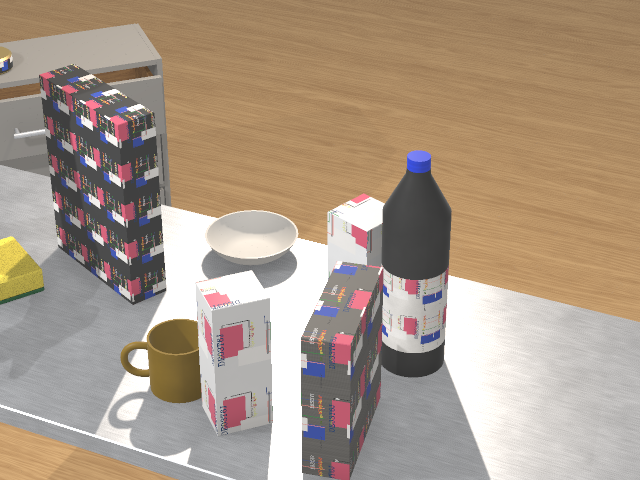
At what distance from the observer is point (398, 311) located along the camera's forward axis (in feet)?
6.225

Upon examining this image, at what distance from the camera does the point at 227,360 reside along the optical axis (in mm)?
1787

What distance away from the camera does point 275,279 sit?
215.1cm

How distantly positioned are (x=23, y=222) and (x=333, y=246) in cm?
59.5

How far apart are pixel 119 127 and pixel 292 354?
1.264 feet

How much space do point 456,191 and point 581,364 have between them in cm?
225.0

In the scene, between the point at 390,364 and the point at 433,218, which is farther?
the point at 390,364

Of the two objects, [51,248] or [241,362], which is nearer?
[241,362]

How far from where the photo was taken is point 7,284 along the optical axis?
2085 mm

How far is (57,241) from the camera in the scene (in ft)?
7.359

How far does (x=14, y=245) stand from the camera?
2163 mm

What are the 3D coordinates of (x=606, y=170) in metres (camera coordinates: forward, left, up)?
(4.303, -0.844, 0.205)

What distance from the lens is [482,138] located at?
4478 millimetres

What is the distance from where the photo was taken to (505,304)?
209.3 cm

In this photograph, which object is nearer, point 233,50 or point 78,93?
point 78,93

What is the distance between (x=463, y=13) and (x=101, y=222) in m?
3.432

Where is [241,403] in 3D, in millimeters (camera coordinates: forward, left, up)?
(1829, 98, -205)
